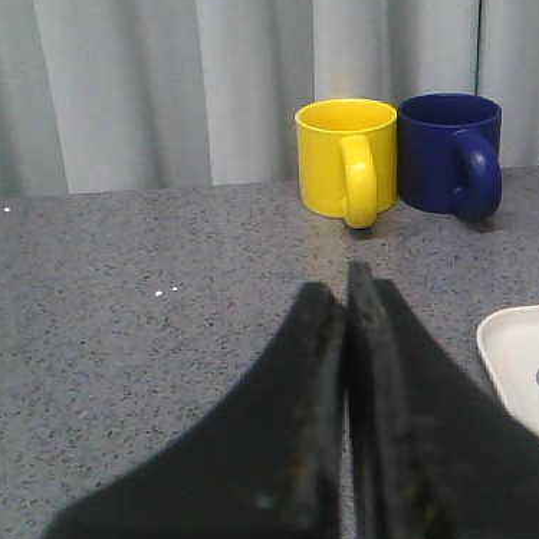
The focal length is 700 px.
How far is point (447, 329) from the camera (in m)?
0.454
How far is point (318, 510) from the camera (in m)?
0.064
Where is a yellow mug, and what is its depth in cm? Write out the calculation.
Pixel: (347, 135)
Edge pixels: (299, 163), (395, 163)
Size in the image = 395 - 299 = 96 px
True size ~ 8.3 cm
Distance = focal length * true size / size in the image = 700 * 8.3 / 96 = 60.5 cm
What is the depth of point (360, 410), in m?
0.103
